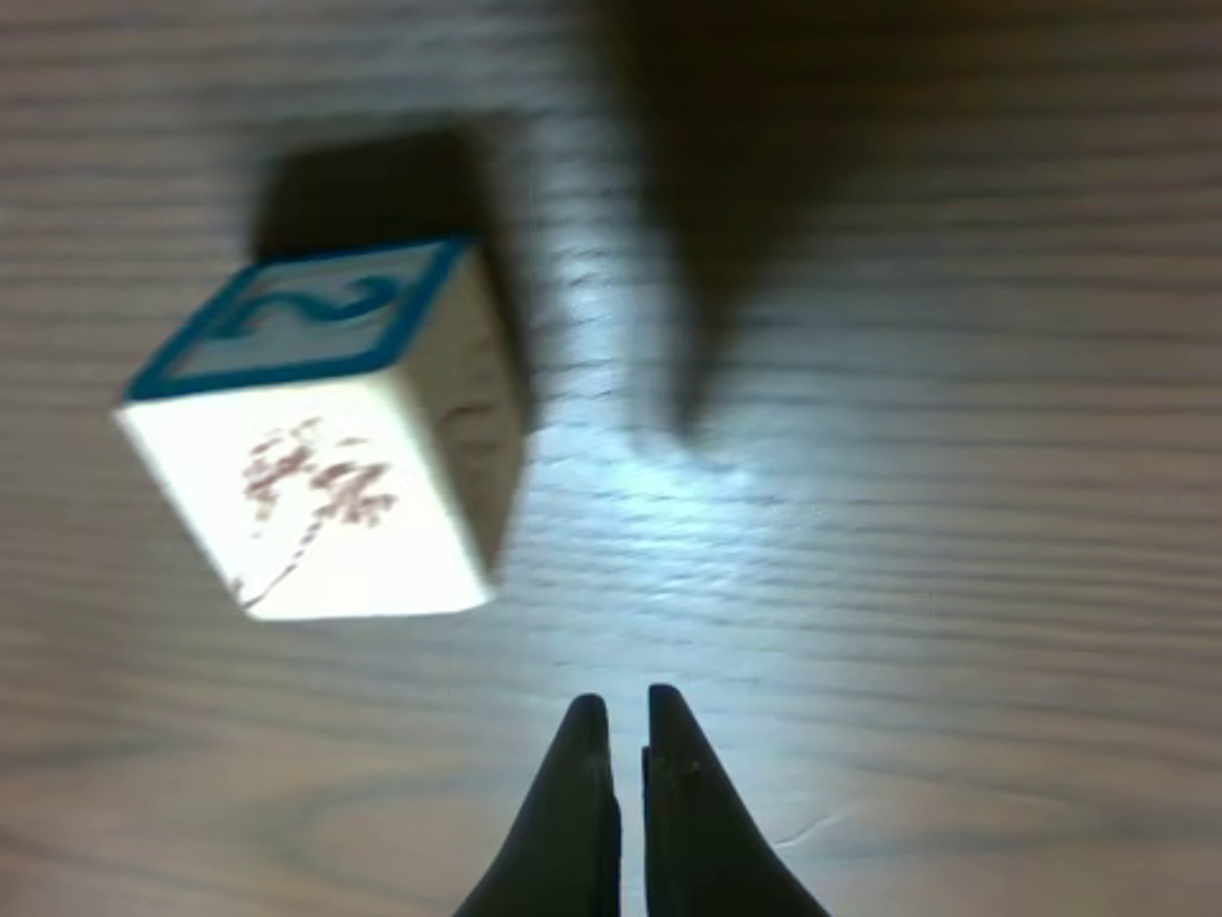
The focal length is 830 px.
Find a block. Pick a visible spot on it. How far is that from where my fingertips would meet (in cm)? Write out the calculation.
Where the fingertips would meet: at (601, 758), depth ≈ 9.5 cm
Block: at (319, 411), depth ≈ 7.1 cm
Ahead = object depth − fingertip depth = 7.1 − 9.5 = -2.4 cm
Right of the fingertips ≈ -2.4 cm
Down from the fingertips ≈ -3.9 cm
Total distance = √(ahead² + right² + down²) = √((-2.4)² + (-2.4)² + (-3.9)²) = 5.2 cm
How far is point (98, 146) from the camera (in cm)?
9.3
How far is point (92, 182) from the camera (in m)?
0.096
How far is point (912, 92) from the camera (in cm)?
7.9
